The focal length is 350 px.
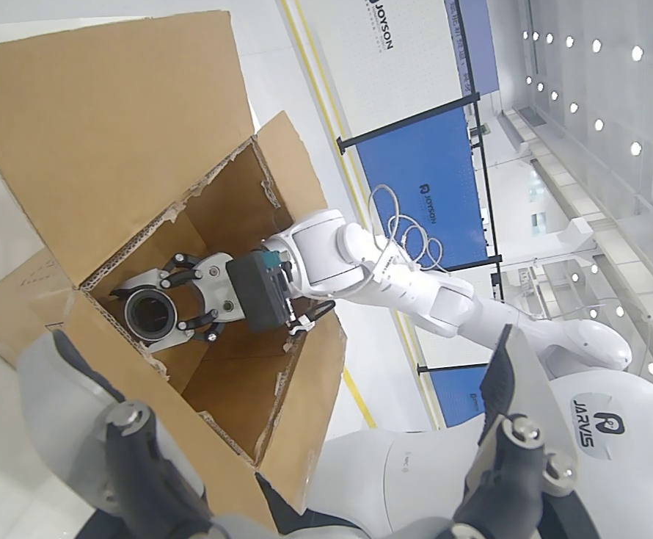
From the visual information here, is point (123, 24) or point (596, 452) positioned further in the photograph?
point (596, 452)

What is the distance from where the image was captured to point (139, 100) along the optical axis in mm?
250

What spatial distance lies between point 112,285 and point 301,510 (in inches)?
13.11

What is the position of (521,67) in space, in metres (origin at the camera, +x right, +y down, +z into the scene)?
(3.543, -3.667, 6.605)

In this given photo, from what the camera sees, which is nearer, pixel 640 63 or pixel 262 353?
pixel 262 353

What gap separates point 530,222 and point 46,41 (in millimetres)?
7159

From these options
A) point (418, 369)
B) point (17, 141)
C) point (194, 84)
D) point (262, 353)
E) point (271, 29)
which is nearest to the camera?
point (17, 141)

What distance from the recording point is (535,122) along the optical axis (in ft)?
22.192

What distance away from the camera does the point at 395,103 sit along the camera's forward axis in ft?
9.256

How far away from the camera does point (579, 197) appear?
608.2 cm

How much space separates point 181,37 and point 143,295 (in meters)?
0.215

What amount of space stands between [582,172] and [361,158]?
203.91 inches

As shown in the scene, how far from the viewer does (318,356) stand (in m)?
0.477

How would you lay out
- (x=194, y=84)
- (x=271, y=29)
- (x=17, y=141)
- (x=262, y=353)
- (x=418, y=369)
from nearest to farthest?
(x=17, y=141) → (x=194, y=84) → (x=262, y=353) → (x=271, y=29) → (x=418, y=369)

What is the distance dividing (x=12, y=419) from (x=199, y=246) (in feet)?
1.023

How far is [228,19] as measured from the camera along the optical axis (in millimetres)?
368

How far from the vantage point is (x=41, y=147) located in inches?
7.24

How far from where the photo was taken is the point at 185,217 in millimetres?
518

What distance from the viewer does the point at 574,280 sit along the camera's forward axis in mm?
5686

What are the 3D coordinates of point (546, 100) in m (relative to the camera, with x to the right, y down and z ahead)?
(4.076, -3.145, 6.667)

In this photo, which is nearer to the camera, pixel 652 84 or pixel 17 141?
pixel 17 141

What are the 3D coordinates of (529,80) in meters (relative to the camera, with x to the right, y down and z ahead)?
(3.731, -3.479, 6.656)

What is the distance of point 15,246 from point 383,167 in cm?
298.9
